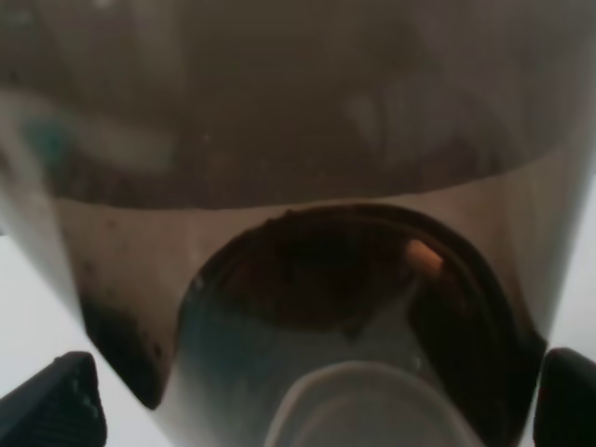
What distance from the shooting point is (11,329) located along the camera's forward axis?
0.821 feet

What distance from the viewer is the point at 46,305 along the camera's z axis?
25.6 cm

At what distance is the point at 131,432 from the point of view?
0.692 ft

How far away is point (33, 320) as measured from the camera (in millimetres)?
252
